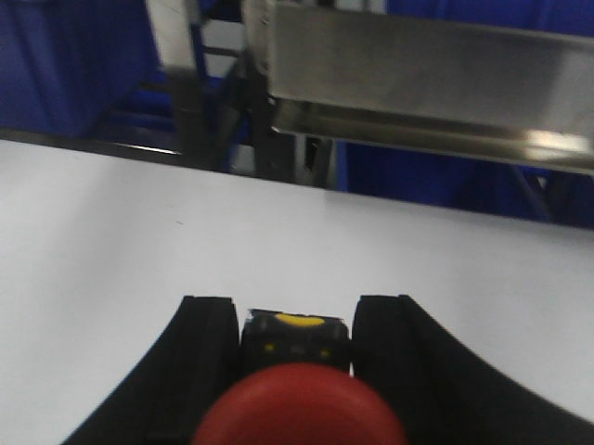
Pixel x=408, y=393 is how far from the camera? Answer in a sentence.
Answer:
In this image, the depth of pixel x=408, y=393 is roughly 0.086 m.
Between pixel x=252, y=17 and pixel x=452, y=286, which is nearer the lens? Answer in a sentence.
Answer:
Of pixel x=452, y=286 and pixel x=252, y=17, the lower depth value goes to pixel x=452, y=286.
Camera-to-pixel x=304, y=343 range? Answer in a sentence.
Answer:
Pixel x=304, y=343 appears at a camera distance of 0.104 m.
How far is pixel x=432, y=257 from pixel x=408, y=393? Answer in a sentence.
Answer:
As the crow flies, pixel x=432, y=257 to pixel x=408, y=393 is 0.338 m.
